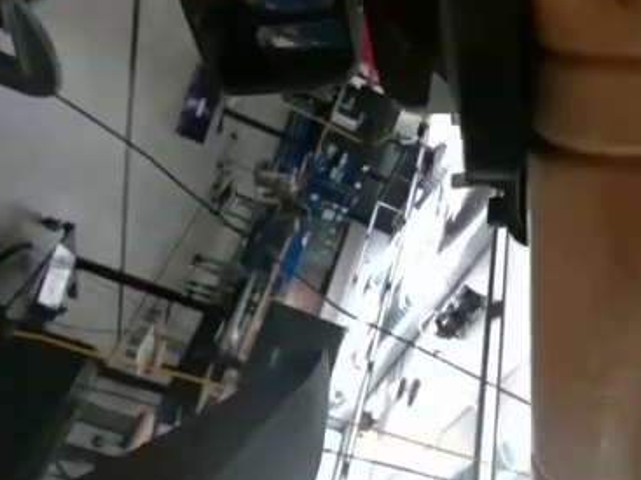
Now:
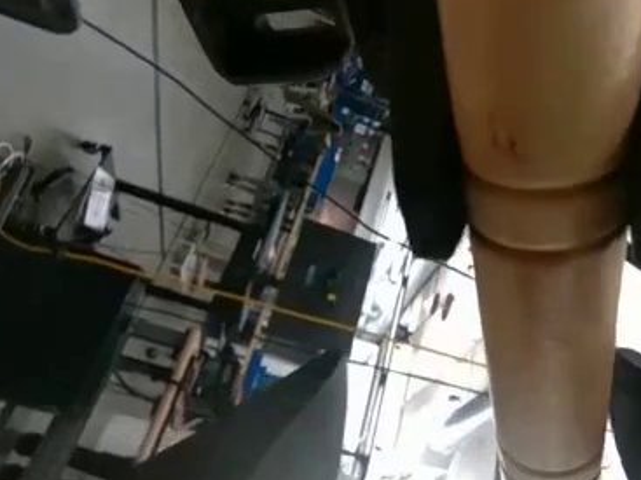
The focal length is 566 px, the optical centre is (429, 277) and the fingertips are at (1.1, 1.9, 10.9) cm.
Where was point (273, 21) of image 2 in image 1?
[275, 37]
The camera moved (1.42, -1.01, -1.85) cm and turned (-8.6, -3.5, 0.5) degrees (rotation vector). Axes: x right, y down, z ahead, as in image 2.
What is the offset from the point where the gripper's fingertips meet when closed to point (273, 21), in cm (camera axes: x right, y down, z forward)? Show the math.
Match in image 1: (275, 37)
Lens distortion: small
Without the rotation = (275, 37) rotated by (8.6, 3.5, -0.5) degrees = (298, -65)
Disparity in y = -65 − 21 = -86 px
Pixels from centre = -65 − 277 = -342 px
Depth = (focal length × move down − pixels from centre × move ahead) / disparity = (566 × (-1.01) − (-342) × (-1.85)) / (-86) = (-571.66 − 632.7) / (-86) = -1204.36 / (-86) = 14.0 cm
Right of the camera = (x − centre x) × depth / focal length = (273 − 429) × 14.0 / 566 = -3.9 cm
Down from the camera = (y − centre y) × depth / focal length = (21 − 277) × 14.0 / 566 = -6.3 cm
From the fingertips = (right, down, depth) − fingertips = (-3.9, -6.3, 14.0) − (1.1, 1.9, 10.9) = (-5.0, -8.2, 3.1) cm
Would closing now pinch that exact spot? no
